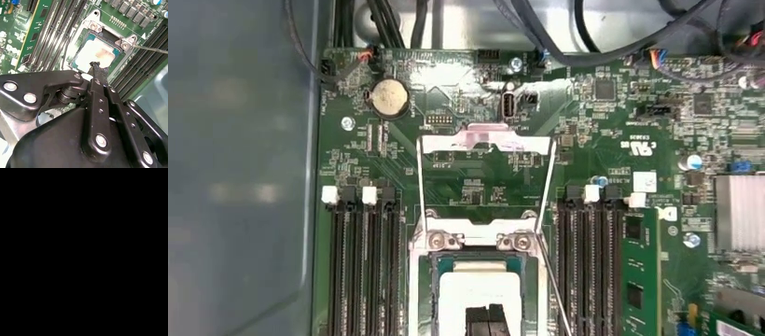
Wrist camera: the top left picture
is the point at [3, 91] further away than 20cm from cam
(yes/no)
no
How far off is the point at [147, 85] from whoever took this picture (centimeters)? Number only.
20.9
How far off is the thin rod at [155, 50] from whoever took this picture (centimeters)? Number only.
13.2
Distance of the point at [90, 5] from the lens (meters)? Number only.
0.156
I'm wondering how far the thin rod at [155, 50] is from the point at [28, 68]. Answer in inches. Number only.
6.3
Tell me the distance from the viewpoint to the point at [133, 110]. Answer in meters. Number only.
0.111
